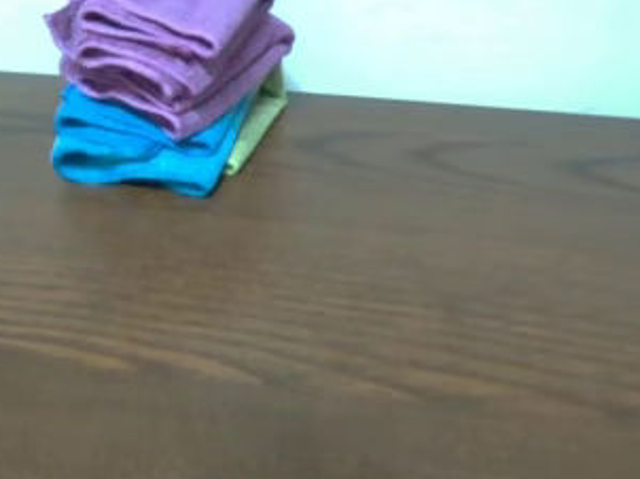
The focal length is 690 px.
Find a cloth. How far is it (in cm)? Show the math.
Position in the image: (113, 147)
Opposite edges: (57, 136), (232, 146)
Size in pixels = √((232 - 57)² + (146 - 136)²) = 175 px
True size ≈ 11.8 cm
Distance from the camera = focal length · true size / size in pixels = 690 · 11.8 / 175 = 46.5 cm
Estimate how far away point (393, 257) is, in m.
0.413
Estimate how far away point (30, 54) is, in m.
0.626
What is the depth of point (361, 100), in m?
0.594
